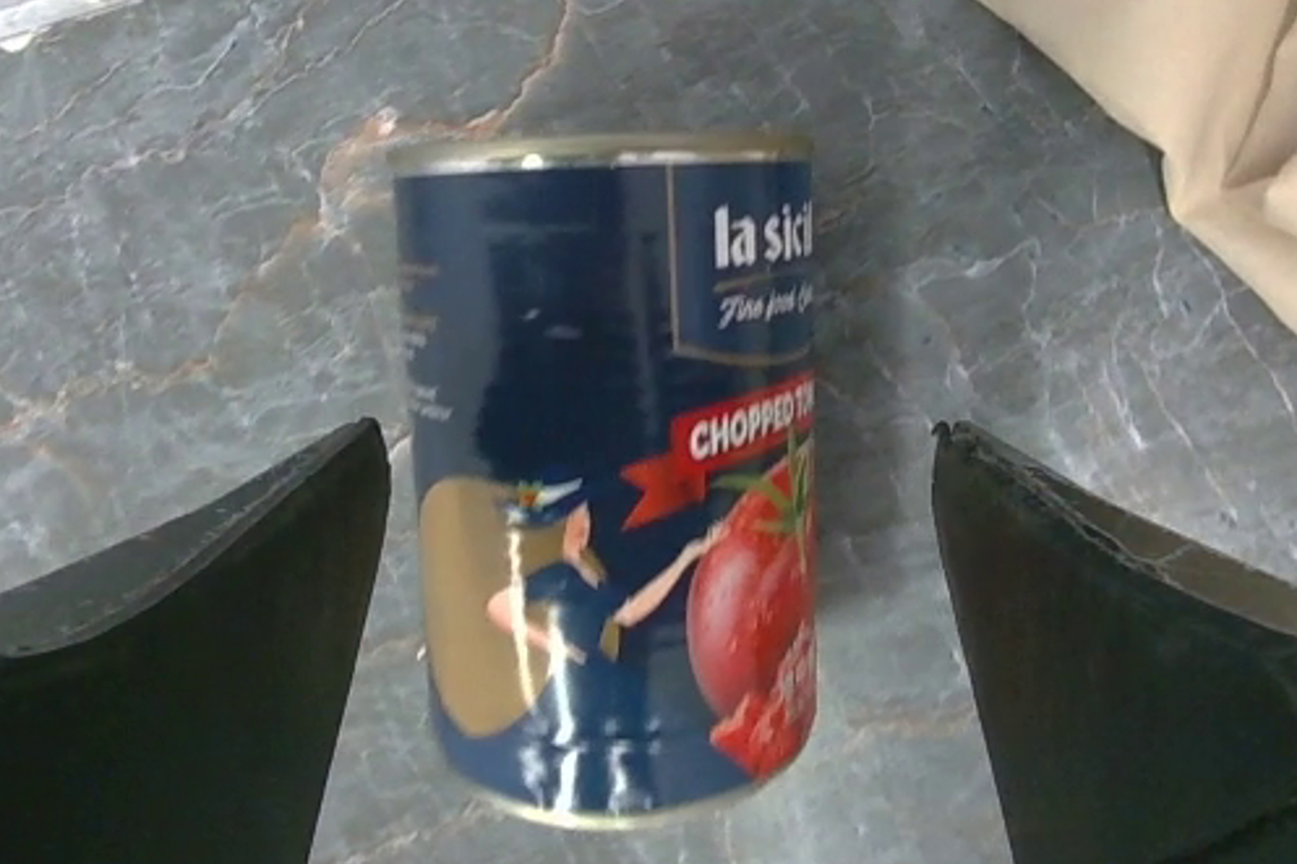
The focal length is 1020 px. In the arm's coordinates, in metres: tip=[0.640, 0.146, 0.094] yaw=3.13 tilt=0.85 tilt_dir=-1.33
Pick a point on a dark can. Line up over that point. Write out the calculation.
Dark can: at (606, 288)
Where the gripper would land: (661, 453)
Error right in the image ≈ -0.007 m
Error up in the image ≈ 0.025 m
Image right, in the arm's axes = (cos(yaw), sin(yaw)) = (cos(3.13), sin(3.13)) = (-1.000, 0.012)
Image up, in the arm's axes = (-sin(yaw), cos(yaw)) = (-0.012, -1.000)
Move = error right × image right + error up × image up = -0.007 × (-1.000, 0.012) + 0.025 × (-0.012, -1.000) = (0.007, -0.025) m
New position = tip + move = (0.640, 0.146) + (0.007, -0.025) = (0.647, 0.121) m
Length of the move = √(0.007² + (-0.025)²) = 0.026 m
Lined up already (within 0.02 m)? 0.026 ≥ 0.02, so no
